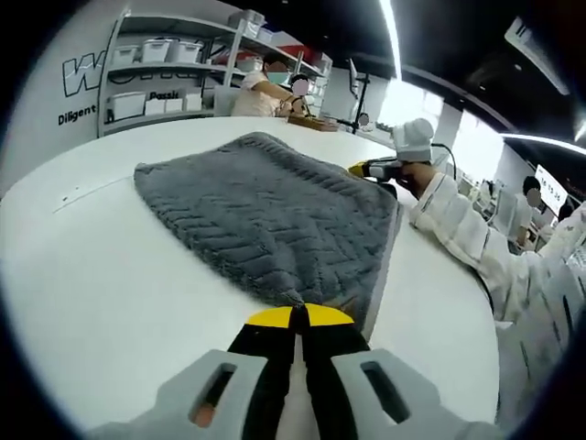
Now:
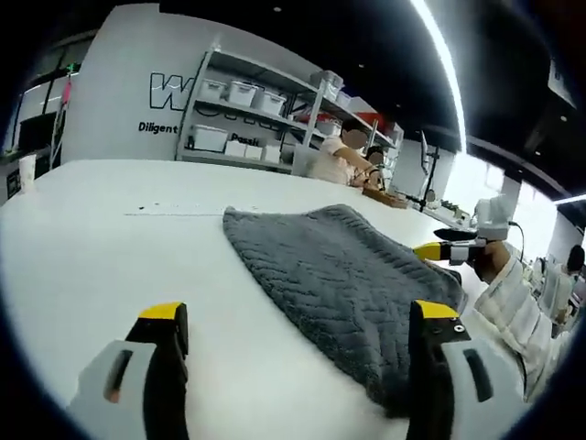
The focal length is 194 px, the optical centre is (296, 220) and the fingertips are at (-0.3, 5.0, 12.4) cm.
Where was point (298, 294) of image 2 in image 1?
[201, 228]
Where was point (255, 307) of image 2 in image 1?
[165, 255]
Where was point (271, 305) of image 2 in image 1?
[181, 248]
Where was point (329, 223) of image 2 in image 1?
[241, 152]
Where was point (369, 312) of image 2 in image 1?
[280, 232]
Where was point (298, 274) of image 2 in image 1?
[201, 208]
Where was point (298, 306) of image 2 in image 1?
[201, 241]
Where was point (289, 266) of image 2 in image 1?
[193, 202]
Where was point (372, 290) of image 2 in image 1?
[285, 209]
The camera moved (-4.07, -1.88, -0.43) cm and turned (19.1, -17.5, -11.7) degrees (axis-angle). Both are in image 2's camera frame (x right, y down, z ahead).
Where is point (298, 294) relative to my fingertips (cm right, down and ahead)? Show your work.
In image 1: (201, 228)
Lens distortion: too large to triangulate
Estimated depth: about 17.0 cm
Right of the camera: about 0.2 cm
Down from the camera: about 6.8 cm
From the fingertips = (right, down, depth) - fingertips = (0.2, 6.8, 17.0) - (-0.3, 5.0, 12.4) = (0.5, 1.8, 4.6) cm
Would the fingertips close on that exact spot? no
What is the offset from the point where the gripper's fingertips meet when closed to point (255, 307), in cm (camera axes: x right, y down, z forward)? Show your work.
In image 1: (165, 255)
Lens distortion: too large to triangulate
Estimated depth: about 15.3 cm
Right of the camera: about -3.6 cm
Down from the camera: about 7.5 cm
From the fingertips = (right, down, depth) - fingertips = (-3.6, 7.5, 15.3) - (-0.3, 5.0, 12.4) = (-3.3, 2.5, 2.9) cm
Would the fingertips close on that exact spot? no
